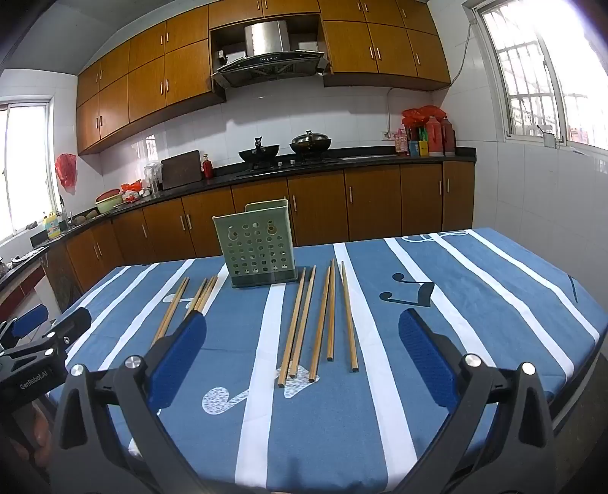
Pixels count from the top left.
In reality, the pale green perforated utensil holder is 130 mm wide.
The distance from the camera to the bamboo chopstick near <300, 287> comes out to 406 mm.
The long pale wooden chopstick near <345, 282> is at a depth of 408 mm.
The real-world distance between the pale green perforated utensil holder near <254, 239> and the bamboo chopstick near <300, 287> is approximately 117 mm.
